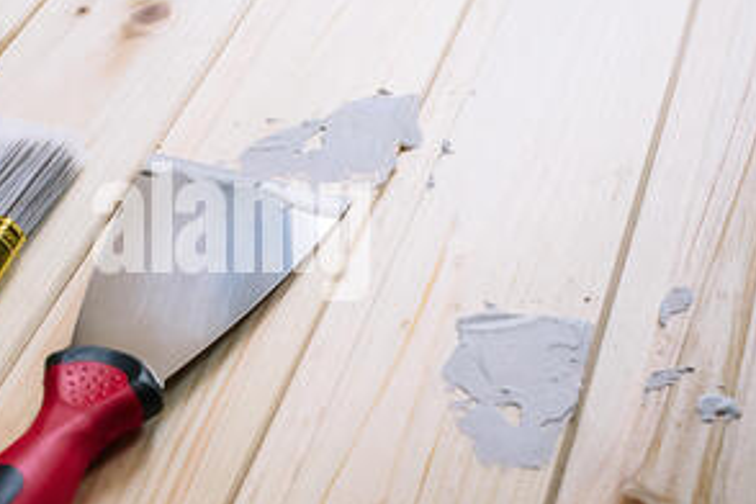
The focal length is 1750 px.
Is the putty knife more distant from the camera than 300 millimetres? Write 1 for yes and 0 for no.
1
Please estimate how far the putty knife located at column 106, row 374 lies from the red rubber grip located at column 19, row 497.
Looks like 53 millimetres.
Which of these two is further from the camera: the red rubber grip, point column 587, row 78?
Point column 587, row 78.
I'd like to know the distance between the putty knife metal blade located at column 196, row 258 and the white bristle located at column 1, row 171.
Somewhere around 76 millimetres.
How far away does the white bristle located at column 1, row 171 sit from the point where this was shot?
Roughly 586 millimetres.
